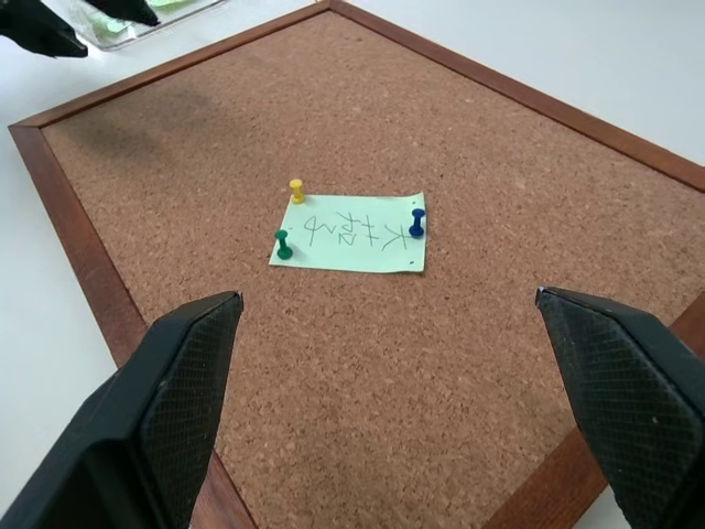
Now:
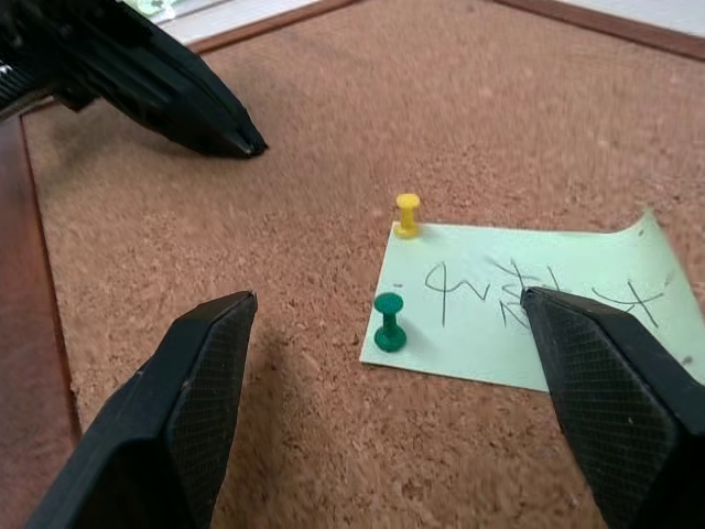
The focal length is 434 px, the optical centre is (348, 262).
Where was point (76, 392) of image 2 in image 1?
[128, 288]
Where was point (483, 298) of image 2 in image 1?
[331, 232]
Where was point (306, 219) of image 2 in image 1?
[243, 195]
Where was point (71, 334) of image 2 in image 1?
[117, 263]
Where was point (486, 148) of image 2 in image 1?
[349, 148]
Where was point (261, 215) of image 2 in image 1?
[217, 193]
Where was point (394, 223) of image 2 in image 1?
[292, 195]
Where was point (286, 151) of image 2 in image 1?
[231, 152]
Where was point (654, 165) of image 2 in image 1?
[437, 157]
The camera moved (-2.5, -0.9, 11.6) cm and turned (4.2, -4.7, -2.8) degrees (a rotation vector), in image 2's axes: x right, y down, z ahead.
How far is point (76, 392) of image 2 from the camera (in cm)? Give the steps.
Match in image 1: (128, 288)
Lens distortion: small
Without the rotation = (128, 288) rotated by (-4.2, 4.7, 2.8) degrees = (168, 309)
Disparity in x = 168 − 76 = 92 px
Pixels from centre = 168 − 348 = -180 px
Depth = (focal length × move right − pixels from centre × move ahead) ÷ disparity = (434 × (-2.5) − (-180) × 11.6) ÷ 92 = (-1085 − (-2088)) ÷ 92 = 1003 ÷ 92 = 10.9 cm
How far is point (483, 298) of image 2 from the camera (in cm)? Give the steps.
Match in image 1: (331, 232)
Lens distortion: small
Without the rotation = (331, 232) rotated by (-4.2, 4.7, 2.8) degrees = (367, 264)
Disparity in x = 367 − 483 = -116 px
Pixels from centre = 367 − 348 = 19 px
Depth = (focal length × move right − pixels from centre × move ahead) ÷ disparity = (434 × (-2.5) − 19 × 11.6) ÷ (-116) = (-1085 − 220.4) ÷ (-116) = -1305.4 ÷ (-116) = 11.3 cm
